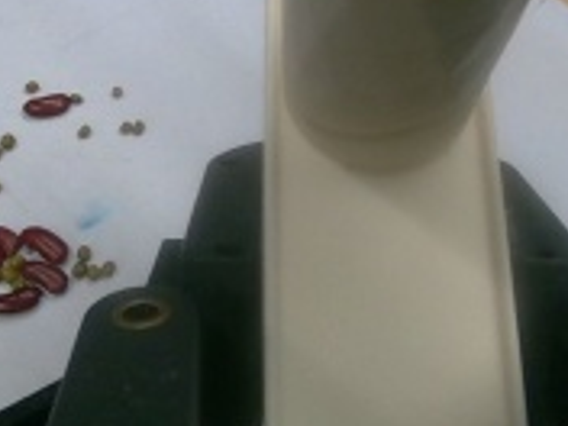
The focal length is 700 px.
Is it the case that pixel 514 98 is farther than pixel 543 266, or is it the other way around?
pixel 514 98

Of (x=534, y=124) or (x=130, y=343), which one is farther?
(x=534, y=124)

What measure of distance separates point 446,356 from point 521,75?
278 mm

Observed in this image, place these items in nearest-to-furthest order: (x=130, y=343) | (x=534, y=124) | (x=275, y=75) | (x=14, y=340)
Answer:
(x=130, y=343), (x=275, y=75), (x=14, y=340), (x=534, y=124)

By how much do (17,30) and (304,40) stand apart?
9.65 inches

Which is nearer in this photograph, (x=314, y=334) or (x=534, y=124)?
(x=314, y=334)

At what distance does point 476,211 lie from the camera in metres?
0.08

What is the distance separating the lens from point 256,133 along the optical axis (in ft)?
0.91

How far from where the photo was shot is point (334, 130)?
0.09 meters

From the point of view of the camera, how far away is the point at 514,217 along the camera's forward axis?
90 mm

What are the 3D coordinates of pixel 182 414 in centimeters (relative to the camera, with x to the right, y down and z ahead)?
(-0.8, 1.7, 6.0)

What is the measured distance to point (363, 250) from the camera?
3.21 inches

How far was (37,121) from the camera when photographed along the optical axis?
26.3cm

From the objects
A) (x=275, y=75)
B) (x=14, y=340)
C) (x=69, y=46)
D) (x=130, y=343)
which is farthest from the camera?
(x=69, y=46)

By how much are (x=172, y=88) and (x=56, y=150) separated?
5.4 centimetres

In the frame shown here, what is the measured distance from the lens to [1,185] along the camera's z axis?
0.24 metres

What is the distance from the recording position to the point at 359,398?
0.242ft

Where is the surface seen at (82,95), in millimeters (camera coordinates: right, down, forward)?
(-78, -46, 273)

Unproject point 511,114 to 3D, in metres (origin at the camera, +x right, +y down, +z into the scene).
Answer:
(0.102, -0.044, 0.309)

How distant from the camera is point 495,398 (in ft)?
0.24

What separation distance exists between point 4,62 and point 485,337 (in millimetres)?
251

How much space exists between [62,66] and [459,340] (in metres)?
0.24

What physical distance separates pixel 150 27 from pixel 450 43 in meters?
0.25
